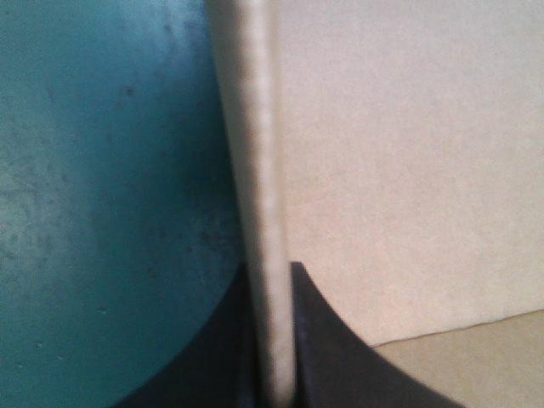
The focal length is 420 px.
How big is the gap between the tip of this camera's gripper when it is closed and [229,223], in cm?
7.1

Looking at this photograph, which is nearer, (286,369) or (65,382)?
(286,369)

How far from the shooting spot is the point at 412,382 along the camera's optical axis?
64 mm

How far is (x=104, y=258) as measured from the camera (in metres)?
0.18

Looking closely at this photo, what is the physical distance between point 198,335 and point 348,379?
31 mm

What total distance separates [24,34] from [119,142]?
0.05 metres

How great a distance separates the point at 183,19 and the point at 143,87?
31 mm

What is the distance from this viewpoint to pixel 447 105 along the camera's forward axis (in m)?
0.18

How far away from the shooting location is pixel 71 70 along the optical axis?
0.16m

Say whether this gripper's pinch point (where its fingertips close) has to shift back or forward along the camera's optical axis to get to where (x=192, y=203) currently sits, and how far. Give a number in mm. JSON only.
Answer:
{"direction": "forward", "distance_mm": 62}

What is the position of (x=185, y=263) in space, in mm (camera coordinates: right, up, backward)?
(-37, -36, -188)

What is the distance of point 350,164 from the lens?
17.7 centimetres

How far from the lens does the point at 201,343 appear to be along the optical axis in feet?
0.26

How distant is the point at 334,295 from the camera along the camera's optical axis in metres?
0.19

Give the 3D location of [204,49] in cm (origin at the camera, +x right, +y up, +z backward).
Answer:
(-2.6, 5.3, -16.9)

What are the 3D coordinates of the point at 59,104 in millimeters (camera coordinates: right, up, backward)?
(-81, 31, -164)

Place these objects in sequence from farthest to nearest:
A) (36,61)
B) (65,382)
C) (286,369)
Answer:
(65,382)
(36,61)
(286,369)

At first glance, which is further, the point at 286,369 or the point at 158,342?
the point at 158,342

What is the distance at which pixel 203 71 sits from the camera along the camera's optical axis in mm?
170

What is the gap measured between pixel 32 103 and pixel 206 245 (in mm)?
89

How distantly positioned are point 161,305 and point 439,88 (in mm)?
152

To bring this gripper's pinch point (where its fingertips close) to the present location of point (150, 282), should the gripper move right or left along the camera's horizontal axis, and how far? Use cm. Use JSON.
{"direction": "left", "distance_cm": 5.4}

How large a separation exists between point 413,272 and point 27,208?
6.61 inches

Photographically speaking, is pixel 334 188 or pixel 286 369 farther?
pixel 334 188

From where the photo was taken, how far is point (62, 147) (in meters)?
0.17

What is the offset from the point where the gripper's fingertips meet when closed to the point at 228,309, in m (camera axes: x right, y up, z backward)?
(-0.010, 0.004, 0.030)

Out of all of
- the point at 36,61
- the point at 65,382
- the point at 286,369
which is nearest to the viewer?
the point at 286,369
